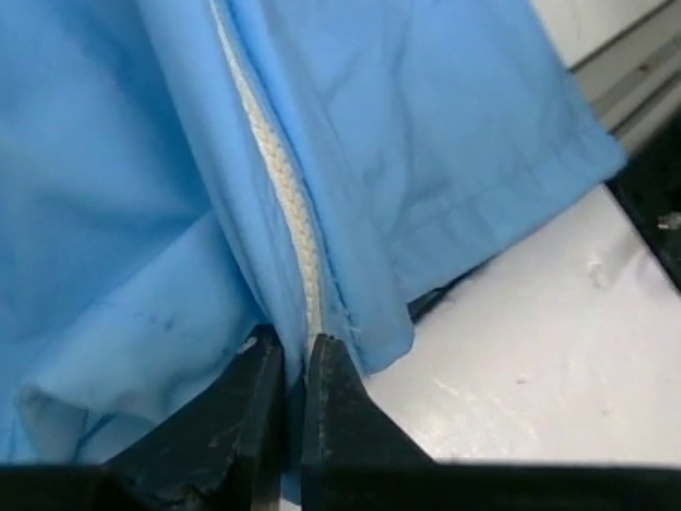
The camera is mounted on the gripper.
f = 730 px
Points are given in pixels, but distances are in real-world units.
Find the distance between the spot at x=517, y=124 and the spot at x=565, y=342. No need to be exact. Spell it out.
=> ninety-four millimetres
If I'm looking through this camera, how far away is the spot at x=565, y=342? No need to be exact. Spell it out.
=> two hundred ninety-eight millimetres
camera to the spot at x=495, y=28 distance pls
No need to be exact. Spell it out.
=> three hundred twenty-four millimetres
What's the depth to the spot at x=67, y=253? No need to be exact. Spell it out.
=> one hundred seventy-six millimetres
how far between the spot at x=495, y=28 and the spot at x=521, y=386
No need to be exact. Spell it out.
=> one hundred fifty-eight millimetres
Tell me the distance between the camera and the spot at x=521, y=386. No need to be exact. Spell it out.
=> two hundred seventy-five millimetres
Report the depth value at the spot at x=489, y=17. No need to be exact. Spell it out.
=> three hundred twenty-five millimetres
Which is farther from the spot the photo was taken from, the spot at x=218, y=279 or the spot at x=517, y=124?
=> the spot at x=517, y=124
